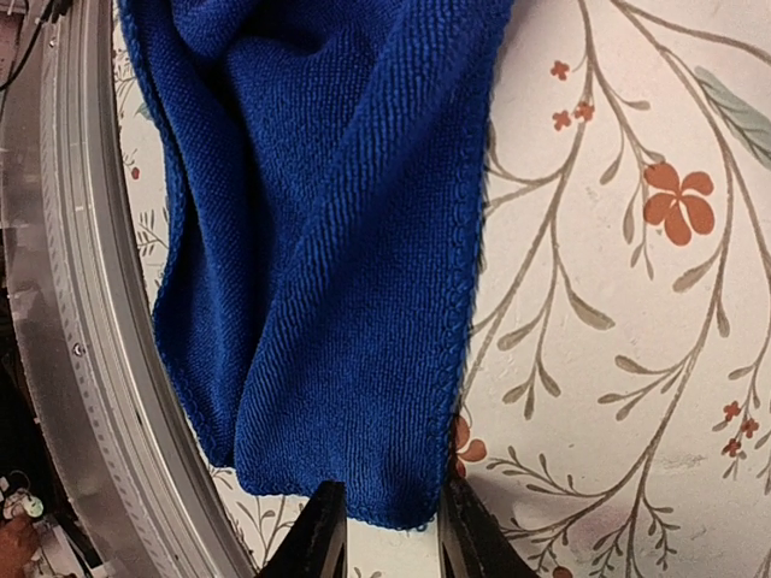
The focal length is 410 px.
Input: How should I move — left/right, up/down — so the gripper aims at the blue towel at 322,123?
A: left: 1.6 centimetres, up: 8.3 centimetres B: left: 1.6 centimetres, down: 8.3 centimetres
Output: A
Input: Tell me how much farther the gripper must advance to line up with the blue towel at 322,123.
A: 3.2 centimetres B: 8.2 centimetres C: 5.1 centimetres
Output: A
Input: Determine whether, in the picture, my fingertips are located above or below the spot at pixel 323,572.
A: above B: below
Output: A
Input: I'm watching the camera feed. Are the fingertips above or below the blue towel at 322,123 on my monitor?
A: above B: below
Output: B
